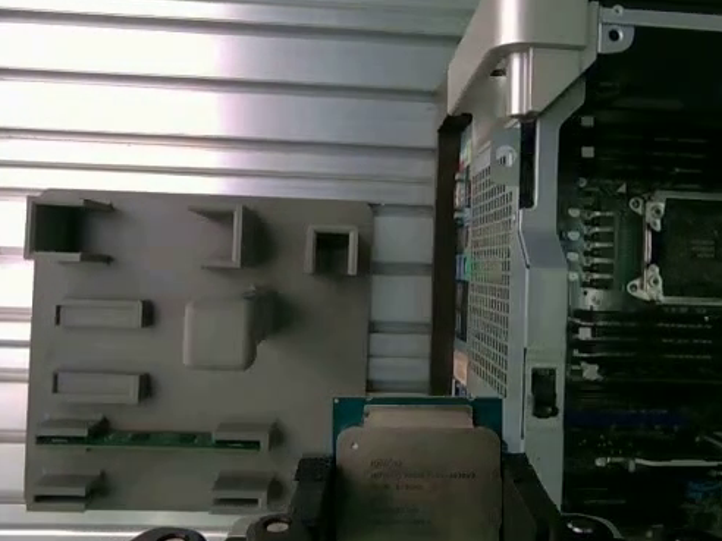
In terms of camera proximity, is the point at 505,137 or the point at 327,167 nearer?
the point at 505,137

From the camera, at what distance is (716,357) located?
0.38 metres

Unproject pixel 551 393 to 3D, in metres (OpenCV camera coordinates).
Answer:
(0.075, 0.048, 0.228)

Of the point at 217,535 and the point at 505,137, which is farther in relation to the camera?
the point at 217,535

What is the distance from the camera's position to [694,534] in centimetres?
10.8

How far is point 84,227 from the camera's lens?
38.5cm

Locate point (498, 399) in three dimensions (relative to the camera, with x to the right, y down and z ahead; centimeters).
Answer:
(3.9, 3.7, 16.5)

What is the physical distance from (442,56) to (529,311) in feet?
0.77

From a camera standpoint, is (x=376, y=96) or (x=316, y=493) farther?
(x=376, y=96)

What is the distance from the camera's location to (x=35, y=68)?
39.0cm

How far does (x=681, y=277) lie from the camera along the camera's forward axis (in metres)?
0.38

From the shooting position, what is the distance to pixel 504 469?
15.1 cm

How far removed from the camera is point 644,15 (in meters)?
0.23

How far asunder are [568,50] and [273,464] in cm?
30.4

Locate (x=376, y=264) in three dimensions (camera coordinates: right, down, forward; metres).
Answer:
(0.011, -0.004, 0.396)

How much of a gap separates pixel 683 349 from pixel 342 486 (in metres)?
0.32

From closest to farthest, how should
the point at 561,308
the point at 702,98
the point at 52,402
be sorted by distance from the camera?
the point at 561,308, the point at 702,98, the point at 52,402

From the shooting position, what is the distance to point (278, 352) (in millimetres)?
389

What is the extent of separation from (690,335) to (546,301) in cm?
21.4

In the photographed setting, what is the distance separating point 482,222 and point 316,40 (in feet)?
0.59

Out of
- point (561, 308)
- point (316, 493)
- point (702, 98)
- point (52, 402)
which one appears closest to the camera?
point (316, 493)

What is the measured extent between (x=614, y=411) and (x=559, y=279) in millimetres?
196

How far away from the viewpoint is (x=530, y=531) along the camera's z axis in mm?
120
